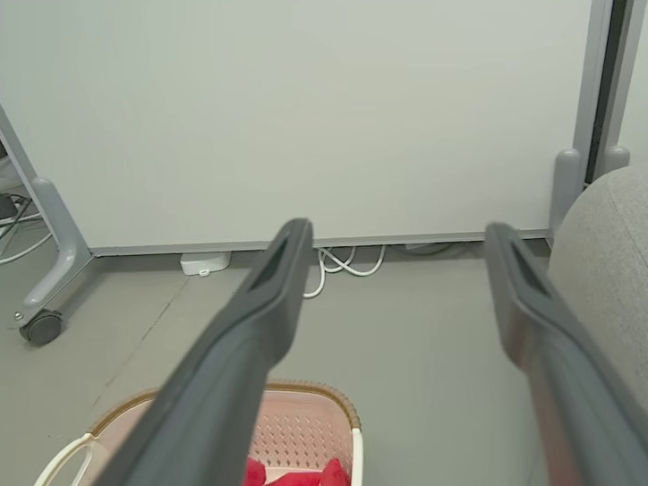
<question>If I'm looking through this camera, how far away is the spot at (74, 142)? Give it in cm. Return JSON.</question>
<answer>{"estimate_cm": 82.3}</answer>
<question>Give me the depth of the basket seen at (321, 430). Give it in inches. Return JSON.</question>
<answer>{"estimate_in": 20.5}</answer>
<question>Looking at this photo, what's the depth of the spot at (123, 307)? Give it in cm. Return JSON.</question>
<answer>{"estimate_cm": 92.1}</answer>
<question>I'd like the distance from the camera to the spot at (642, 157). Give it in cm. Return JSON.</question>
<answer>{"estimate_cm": 63.9}</answer>
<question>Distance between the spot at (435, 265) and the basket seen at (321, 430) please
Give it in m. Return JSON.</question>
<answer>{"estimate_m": 0.431}</answer>
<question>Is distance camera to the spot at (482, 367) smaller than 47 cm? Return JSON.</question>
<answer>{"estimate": false}</answer>
